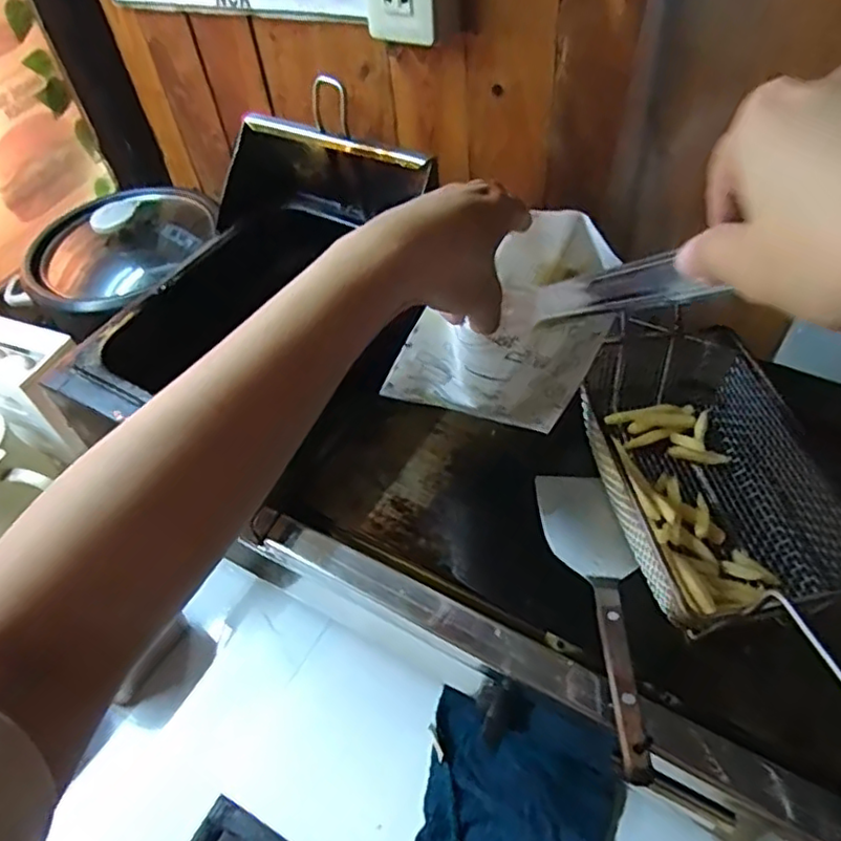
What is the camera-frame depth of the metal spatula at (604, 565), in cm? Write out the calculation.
Edge pixels: (548, 477), (651, 781)
True span across the line of sight ≈ 20.5 cm
Span in the image = √((651 − 548)² + (781 − 477)²) = 321 px
Focal length ≈ 650 px
Depth = focal length × true span / span in the image = 650 × 20.5 / 321 = 41.5 cm
